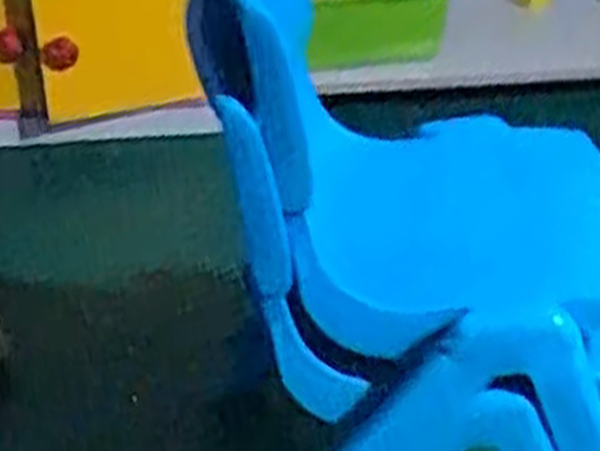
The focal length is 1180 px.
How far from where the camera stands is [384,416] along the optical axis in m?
0.799

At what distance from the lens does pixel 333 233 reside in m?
1.003

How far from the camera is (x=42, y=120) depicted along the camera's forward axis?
63.47 inches

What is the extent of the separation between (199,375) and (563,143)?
37.3cm

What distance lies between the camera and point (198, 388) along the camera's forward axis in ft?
3.292

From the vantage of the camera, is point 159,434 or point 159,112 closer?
point 159,434

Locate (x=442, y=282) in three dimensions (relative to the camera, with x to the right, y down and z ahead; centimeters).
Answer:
(12.9, 5.2, 108.0)

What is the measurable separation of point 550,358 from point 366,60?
100.4 cm

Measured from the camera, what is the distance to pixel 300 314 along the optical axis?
0.831 m

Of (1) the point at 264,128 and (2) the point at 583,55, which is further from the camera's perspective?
(2) the point at 583,55

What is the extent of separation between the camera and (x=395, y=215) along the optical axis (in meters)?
1.011

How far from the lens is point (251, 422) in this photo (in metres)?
0.997

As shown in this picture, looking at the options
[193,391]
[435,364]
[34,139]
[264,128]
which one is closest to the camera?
[264,128]

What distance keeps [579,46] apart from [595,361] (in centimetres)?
99.1

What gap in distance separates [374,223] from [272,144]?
0.305m

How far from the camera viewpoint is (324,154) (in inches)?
36.25

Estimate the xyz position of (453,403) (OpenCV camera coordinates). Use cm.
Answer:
(10.3, 12.0, 79.7)

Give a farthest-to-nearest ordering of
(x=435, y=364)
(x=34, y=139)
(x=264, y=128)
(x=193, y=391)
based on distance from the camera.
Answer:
(x=34, y=139), (x=193, y=391), (x=435, y=364), (x=264, y=128)

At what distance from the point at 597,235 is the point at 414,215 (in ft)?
0.598

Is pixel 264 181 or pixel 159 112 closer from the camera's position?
pixel 264 181

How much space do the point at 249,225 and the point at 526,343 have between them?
0.198 m

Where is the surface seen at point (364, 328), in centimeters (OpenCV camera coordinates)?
(4.8, 7.6, 86.9)

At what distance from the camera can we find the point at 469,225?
106.0 centimetres
